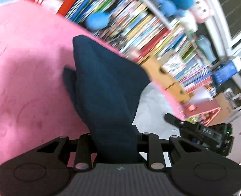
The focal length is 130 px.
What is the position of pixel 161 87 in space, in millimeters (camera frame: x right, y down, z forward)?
(212, -53, 642)

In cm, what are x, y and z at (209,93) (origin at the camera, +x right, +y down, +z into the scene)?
(59.8, -3.2, 71.7)

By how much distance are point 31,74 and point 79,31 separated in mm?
255

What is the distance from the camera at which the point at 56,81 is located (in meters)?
0.19

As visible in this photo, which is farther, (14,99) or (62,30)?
(62,30)

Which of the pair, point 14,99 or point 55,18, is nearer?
point 14,99

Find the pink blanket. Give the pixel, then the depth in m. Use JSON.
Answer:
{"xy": [26, 75], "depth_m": 0.151}

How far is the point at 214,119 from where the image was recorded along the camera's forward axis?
0.71m

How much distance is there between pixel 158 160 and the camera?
6.3cm

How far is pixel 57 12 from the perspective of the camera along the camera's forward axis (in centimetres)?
30.6

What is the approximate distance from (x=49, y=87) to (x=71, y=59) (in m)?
0.10

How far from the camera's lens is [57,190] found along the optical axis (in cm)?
4.0

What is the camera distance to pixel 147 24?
45.0cm

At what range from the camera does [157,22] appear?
0.44 m

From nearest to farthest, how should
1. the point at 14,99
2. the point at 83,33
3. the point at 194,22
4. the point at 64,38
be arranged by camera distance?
1. the point at 14,99
2. the point at 64,38
3. the point at 83,33
4. the point at 194,22

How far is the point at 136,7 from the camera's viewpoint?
38.8 centimetres

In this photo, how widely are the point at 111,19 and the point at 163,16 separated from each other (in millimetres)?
211

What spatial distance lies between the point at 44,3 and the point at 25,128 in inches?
15.35
